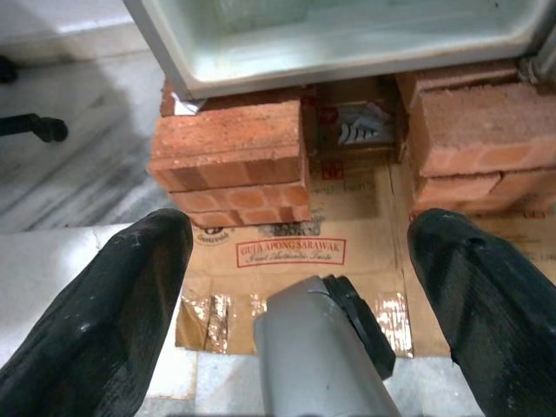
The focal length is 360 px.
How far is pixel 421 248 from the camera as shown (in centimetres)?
9.1

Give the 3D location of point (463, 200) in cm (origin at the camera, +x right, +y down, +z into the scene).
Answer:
(25.4, -0.9, 49.4)

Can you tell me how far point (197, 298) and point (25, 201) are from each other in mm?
462

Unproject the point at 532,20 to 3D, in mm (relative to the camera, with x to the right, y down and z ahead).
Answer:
(260, -193, 367)

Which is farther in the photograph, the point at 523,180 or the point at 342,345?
the point at 523,180

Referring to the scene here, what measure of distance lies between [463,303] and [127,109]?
861 millimetres

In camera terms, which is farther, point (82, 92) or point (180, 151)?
point (82, 92)

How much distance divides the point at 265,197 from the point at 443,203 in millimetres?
253

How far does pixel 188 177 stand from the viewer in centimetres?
46.8

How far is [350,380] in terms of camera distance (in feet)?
0.544

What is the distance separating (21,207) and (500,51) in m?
0.864

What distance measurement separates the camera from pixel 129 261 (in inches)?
2.64

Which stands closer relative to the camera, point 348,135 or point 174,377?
point 174,377

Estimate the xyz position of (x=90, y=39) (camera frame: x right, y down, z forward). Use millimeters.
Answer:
(-458, -404, 854)

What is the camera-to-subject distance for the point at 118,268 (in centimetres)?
6.5

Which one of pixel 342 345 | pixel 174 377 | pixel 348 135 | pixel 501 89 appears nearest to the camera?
pixel 342 345

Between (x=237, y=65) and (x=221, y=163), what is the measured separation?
0.123 metres

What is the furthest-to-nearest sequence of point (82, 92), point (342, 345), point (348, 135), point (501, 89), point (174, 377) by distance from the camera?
1. point (82, 92)
2. point (348, 135)
3. point (174, 377)
4. point (501, 89)
5. point (342, 345)

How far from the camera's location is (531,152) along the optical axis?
39.7cm

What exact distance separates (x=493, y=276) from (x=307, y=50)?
0.416 m

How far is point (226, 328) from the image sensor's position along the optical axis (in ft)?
1.737

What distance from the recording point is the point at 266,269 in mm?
562

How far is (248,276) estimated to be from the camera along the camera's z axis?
0.561 m
